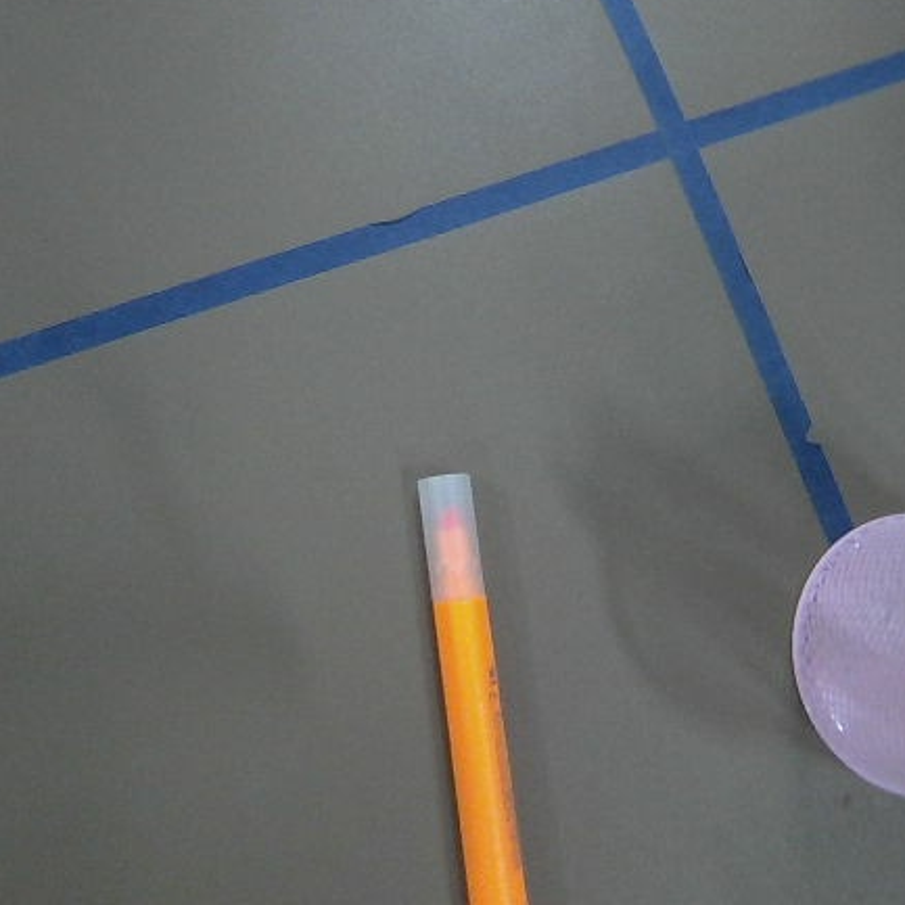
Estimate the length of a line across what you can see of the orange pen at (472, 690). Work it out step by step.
Physical size ≈ 1.6 cm
Edge pixels: (443, 695), (499, 687)
Size in pixels = sqrt((499 - 443)^2 + (695 - 687)^2) = 57 px
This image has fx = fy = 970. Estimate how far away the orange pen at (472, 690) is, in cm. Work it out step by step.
Distance = focal length * physical size / size in pixels = 970 * 1.6 / 57 = 27.2 cm
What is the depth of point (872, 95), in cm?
32.1
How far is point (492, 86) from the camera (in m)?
0.31
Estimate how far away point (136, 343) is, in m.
0.29
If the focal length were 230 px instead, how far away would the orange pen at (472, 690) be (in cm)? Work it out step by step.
Distance = focal length * physical size / size in pixels = 230 * 1.6 / 57 = 6.5 cm
